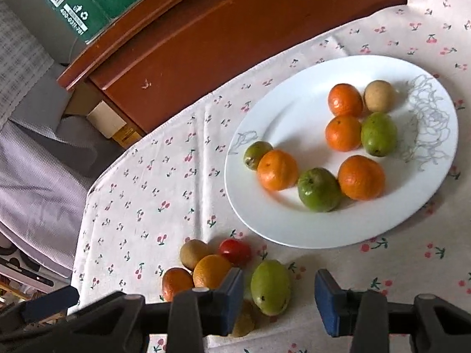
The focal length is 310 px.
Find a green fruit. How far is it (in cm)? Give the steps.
Position in the image: (271, 287)
Opposite edges: (270, 259), (270, 315)
Span in the image = 315 − 259 = 56 px
True span ≈ 3.7 cm
Depth = focal length × true span / span in the image = 310 × 3.7 / 56 = 20.5 cm
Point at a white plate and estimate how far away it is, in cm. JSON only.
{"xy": [301, 118], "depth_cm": 28.7}
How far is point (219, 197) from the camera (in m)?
0.289
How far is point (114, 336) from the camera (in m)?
0.062
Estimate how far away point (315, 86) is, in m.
0.298
